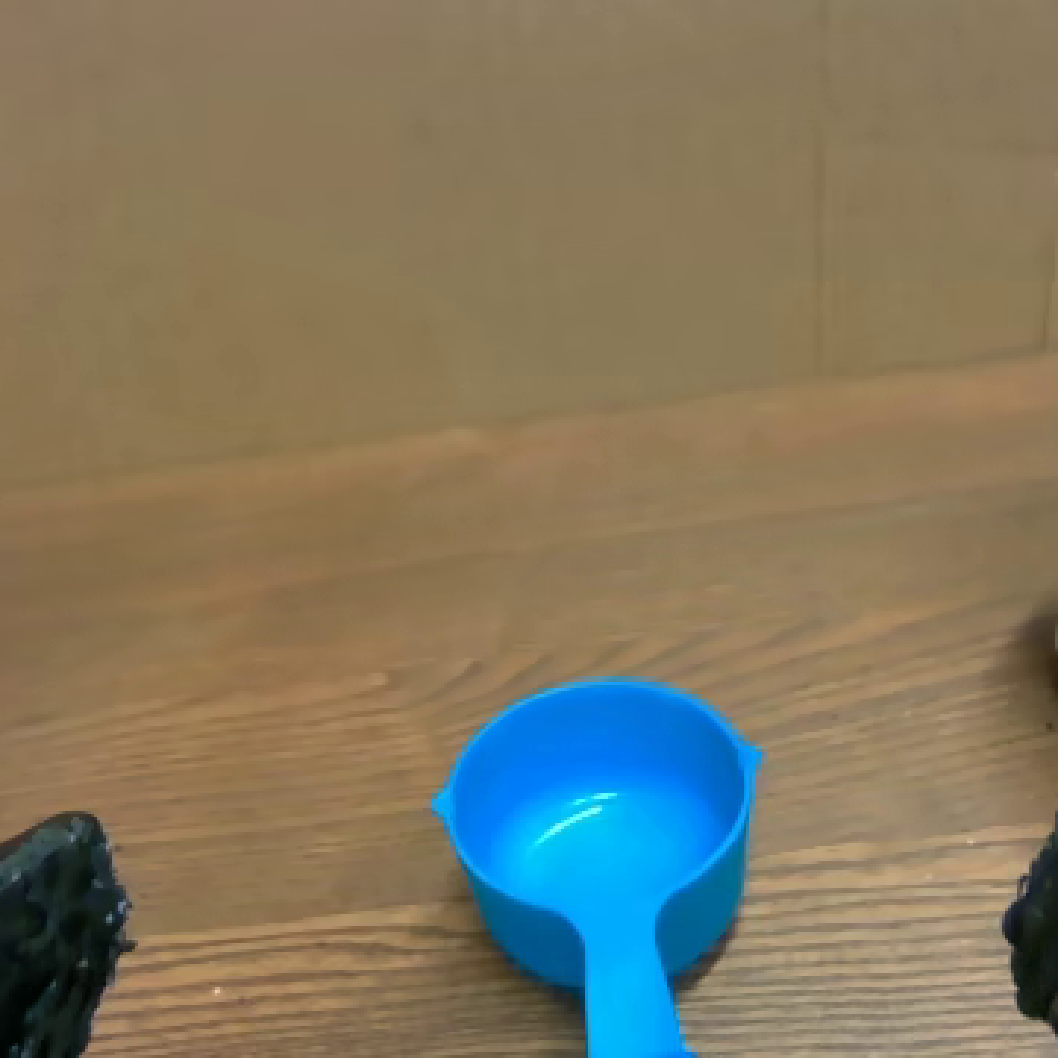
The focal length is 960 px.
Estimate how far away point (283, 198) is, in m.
0.549
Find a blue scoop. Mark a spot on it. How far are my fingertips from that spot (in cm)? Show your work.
Where the fingertips would meet: at (579, 868), depth ≈ 9.5 cm
Blue scoop: at (595, 803), depth ≈ 31.3 cm
Forward = object depth − fingertip depth = 31.3 − 9.5 = 21.8 cm
Right of the fingertips ≈ 0.3 cm
Down from the fingertips ≈ 5.6 cm
Distance = √(forward² + right² + down²) = √(21.8² + 0.3² + 5.6²) = 22.5 cm
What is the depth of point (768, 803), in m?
0.317
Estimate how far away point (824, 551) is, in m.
0.445
